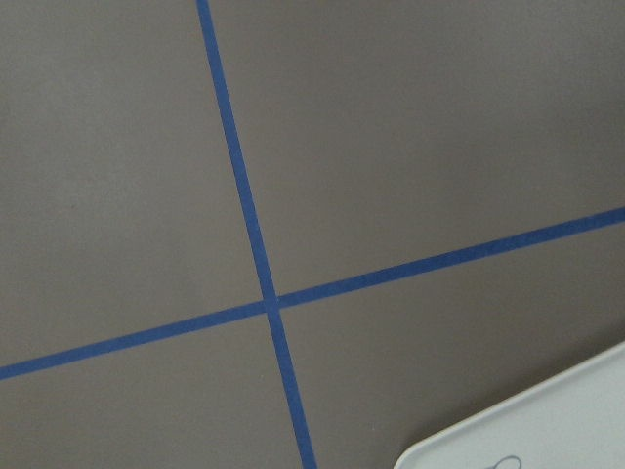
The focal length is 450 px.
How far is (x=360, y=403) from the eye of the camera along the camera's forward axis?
0.317m

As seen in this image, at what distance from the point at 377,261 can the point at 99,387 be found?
0.233 m

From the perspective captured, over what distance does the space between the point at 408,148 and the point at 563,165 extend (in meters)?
0.108

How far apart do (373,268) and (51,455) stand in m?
0.285

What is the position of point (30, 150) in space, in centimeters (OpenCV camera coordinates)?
(-24.0, -7.3, 38.6)

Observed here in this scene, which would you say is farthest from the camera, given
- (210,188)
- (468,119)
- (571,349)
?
(210,188)

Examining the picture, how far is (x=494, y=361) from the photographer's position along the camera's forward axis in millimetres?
308

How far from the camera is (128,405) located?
34.2 centimetres

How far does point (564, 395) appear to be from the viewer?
0.975 feet

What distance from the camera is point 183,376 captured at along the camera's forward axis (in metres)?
0.339

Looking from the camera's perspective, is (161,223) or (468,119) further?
(161,223)

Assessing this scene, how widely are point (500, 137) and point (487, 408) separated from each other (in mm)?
189

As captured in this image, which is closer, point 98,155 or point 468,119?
point 468,119

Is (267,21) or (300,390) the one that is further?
(267,21)

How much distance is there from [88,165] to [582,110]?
382mm

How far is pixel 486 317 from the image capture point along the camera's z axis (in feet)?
1.025

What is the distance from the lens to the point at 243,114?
14.22 inches

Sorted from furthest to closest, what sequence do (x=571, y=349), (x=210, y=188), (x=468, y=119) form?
(x=210, y=188) → (x=468, y=119) → (x=571, y=349)

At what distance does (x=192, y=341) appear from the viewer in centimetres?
34.1

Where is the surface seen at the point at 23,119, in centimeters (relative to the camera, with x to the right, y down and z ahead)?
(-25.0, -10.2, 39.1)

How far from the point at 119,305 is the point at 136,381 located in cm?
6.0

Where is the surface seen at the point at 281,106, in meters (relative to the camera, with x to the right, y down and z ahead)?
(-0.025, -0.102, 0.357)

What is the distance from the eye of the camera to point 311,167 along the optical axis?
34.6 cm
